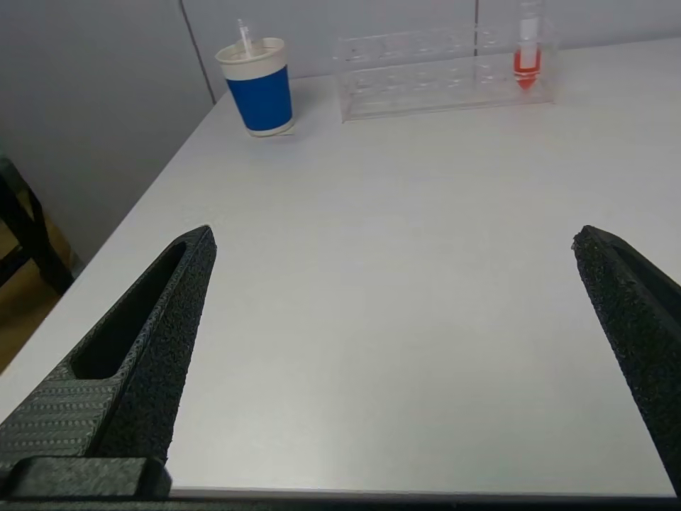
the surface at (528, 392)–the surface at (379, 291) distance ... 11.7 cm
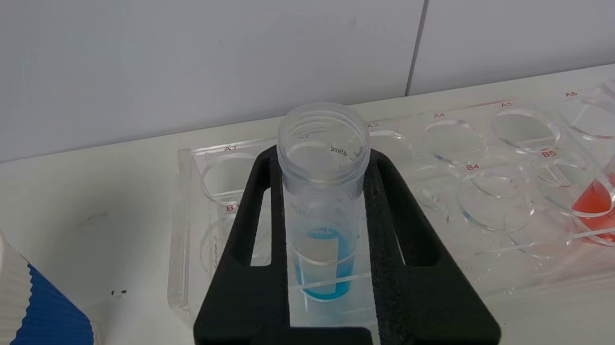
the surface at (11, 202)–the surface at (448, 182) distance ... 30.7 cm
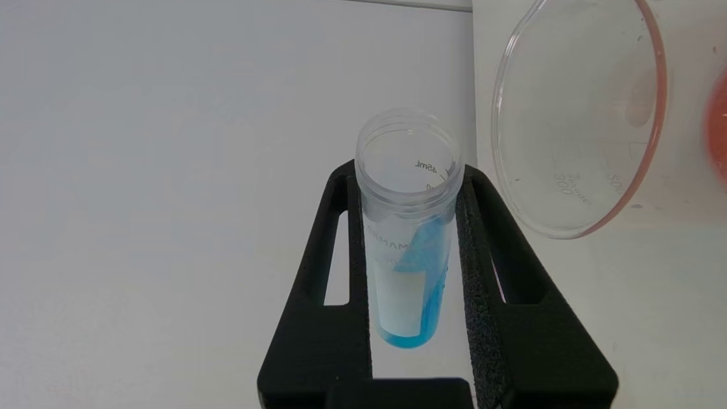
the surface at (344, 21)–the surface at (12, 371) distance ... 41.7 cm
